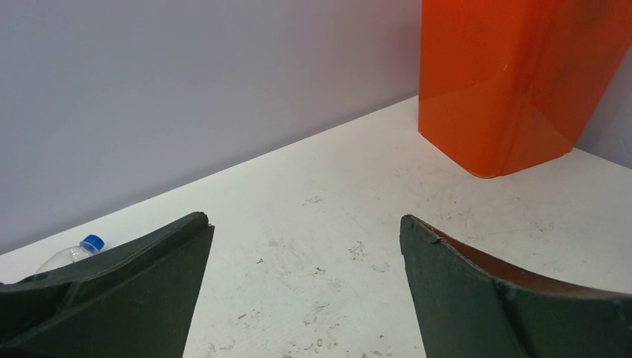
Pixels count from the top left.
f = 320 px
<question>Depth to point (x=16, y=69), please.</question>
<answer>0.467 metres or so.</answer>
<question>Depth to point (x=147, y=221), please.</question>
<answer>0.603 metres or so.</answer>
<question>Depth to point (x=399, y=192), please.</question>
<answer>0.599 metres or so.</answer>
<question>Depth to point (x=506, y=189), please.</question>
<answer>0.573 metres or so.</answer>
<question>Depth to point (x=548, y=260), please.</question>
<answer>0.452 metres or so.</answer>
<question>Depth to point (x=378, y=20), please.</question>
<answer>0.735 metres or so.</answer>
